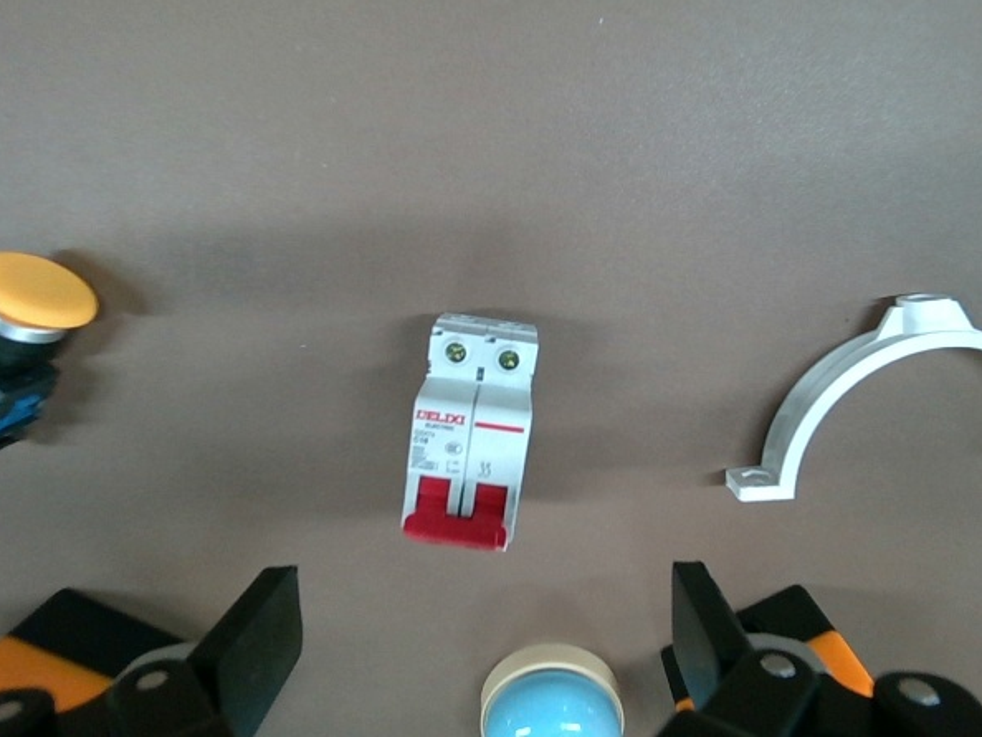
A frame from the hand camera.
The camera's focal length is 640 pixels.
**Question:** Is the white curved clamp at (926, 324) lost if only the left half of the frame is kept?
**Answer:** yes

**Question:** If the robot grabbed the white-grey breaker at (471, 430) when it meant to grab the white curved clamp at (926, 324), did it err to the left or right?
**Answer:** left

